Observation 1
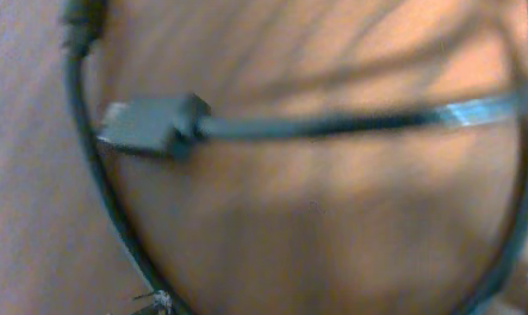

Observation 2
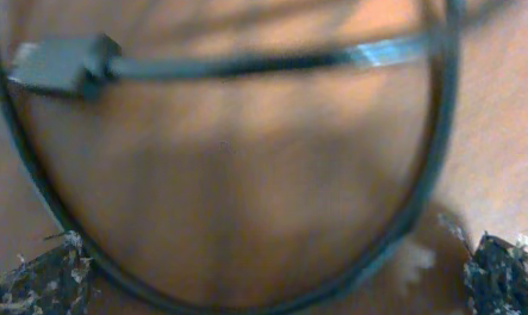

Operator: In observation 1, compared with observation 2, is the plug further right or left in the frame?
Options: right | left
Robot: right
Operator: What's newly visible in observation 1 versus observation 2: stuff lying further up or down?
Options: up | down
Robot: up
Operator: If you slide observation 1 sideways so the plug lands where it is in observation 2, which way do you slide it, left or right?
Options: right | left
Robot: left
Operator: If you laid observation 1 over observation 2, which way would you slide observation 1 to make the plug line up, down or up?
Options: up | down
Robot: up
